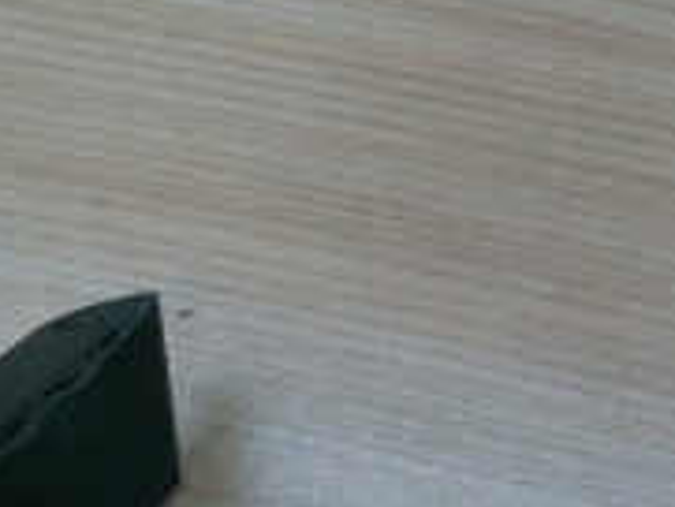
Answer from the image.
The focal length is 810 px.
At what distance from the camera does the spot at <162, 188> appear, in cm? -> 12.1
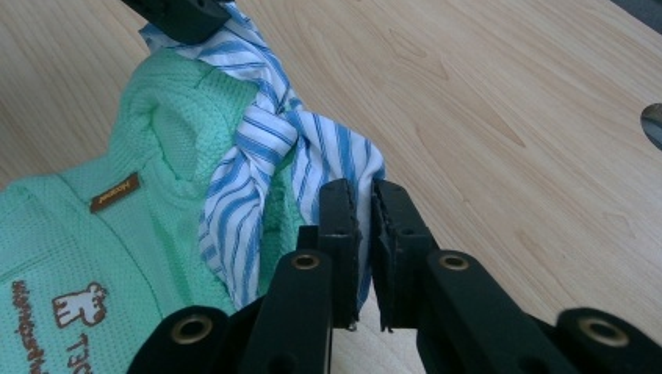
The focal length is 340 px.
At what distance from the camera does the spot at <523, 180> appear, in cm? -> 21.8
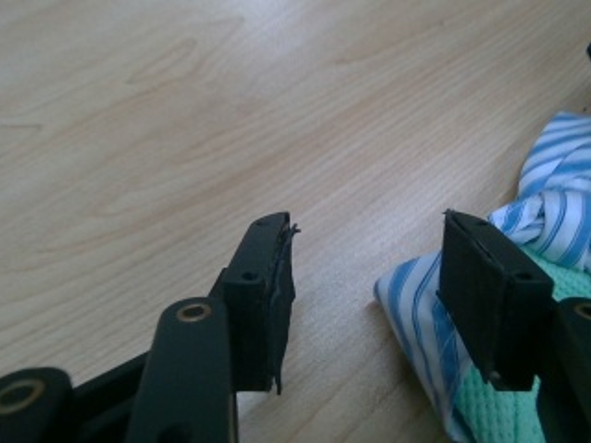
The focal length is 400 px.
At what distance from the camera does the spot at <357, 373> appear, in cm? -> 12.6
